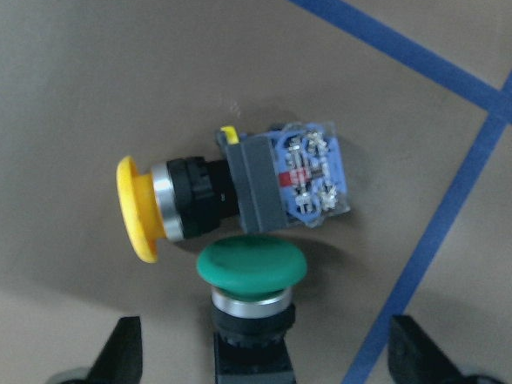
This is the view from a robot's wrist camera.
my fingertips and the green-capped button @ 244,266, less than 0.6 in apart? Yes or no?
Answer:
No
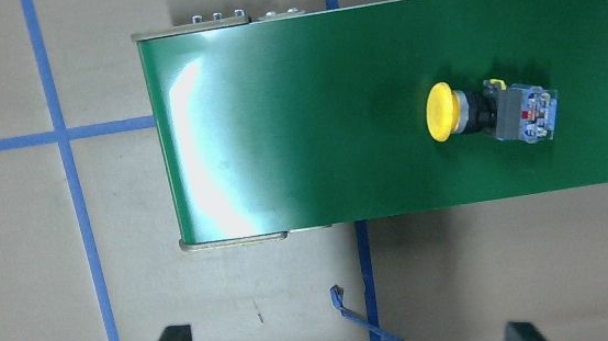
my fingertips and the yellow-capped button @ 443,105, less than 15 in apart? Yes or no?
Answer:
Yes
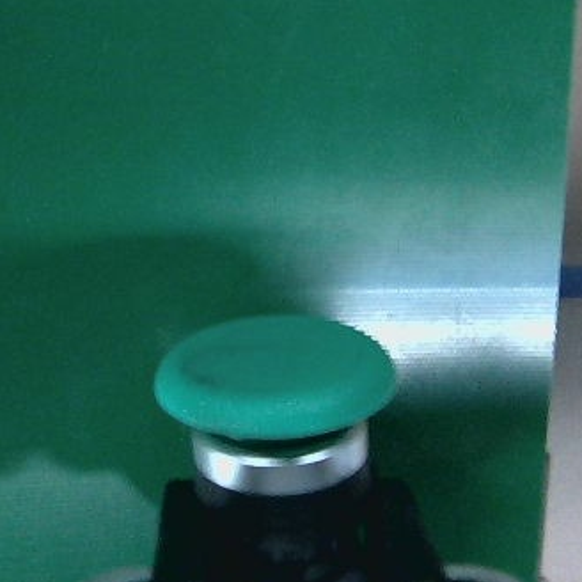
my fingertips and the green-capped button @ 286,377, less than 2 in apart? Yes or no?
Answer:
Yes
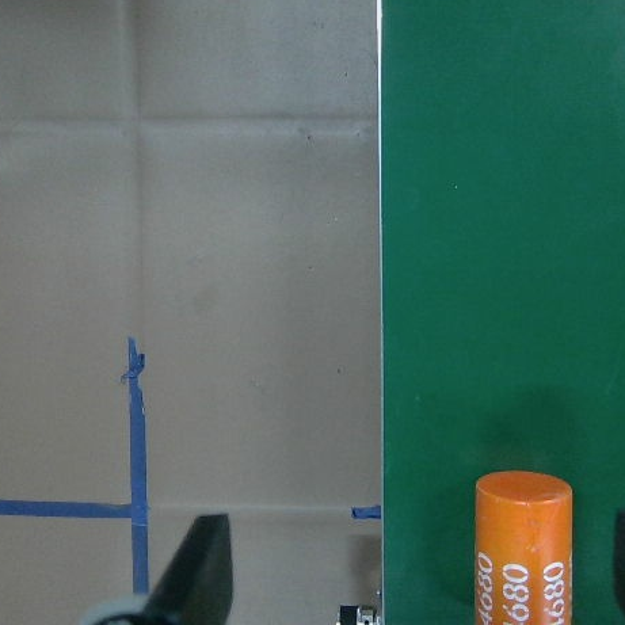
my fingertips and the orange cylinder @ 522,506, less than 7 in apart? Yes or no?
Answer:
Yes
